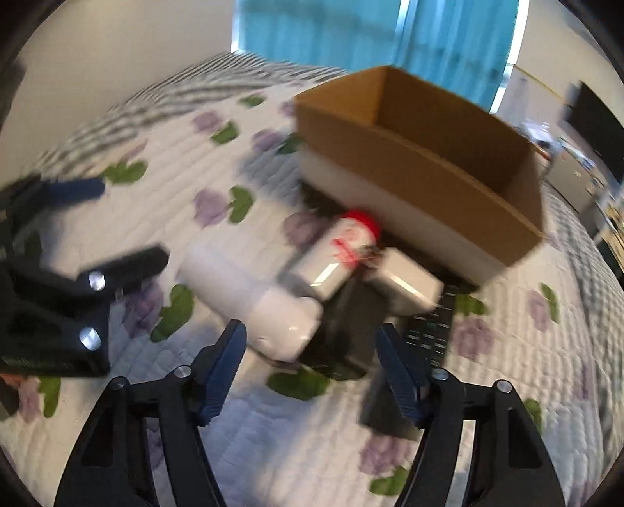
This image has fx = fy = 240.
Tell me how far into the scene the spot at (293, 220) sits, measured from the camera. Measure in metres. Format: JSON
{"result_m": 0.233}
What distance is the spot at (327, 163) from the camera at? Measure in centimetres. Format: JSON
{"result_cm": 18.9}
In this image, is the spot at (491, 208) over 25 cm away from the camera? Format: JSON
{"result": false}
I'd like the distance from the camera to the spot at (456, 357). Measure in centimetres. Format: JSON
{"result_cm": 16.3}
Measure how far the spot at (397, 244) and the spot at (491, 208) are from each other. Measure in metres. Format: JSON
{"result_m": 0.097}
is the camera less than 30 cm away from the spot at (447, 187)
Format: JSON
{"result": true}
